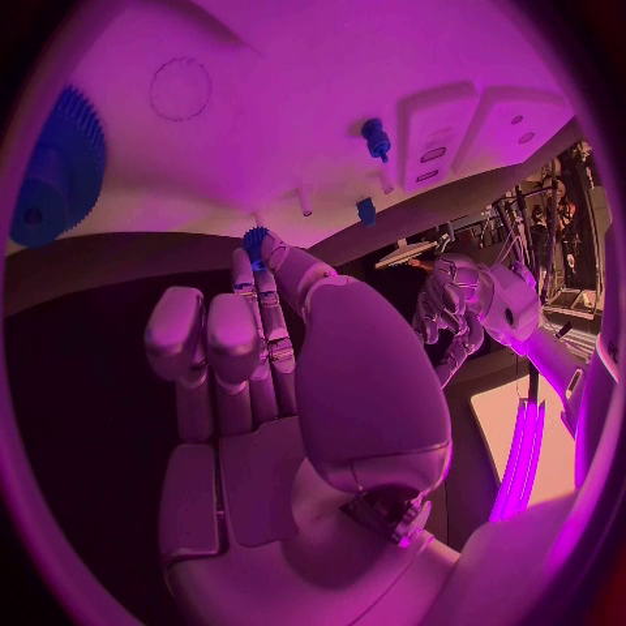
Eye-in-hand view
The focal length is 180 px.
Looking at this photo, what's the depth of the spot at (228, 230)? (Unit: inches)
I'd estimate 5.7 inches.
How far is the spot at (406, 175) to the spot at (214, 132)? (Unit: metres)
I'd say 0.158 metres.
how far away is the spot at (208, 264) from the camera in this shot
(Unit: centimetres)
Close to 20.6 centimetres.
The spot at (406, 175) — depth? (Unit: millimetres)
The spot at (406, 175) sits about 131 millimetres away.
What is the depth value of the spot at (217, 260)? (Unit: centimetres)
Around 20.7 centimetres.
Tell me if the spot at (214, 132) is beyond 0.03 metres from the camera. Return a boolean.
true
